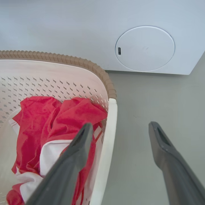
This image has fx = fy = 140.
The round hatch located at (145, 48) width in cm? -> 10.9 centimetres
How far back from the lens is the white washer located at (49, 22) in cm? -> 22.8 centimetres
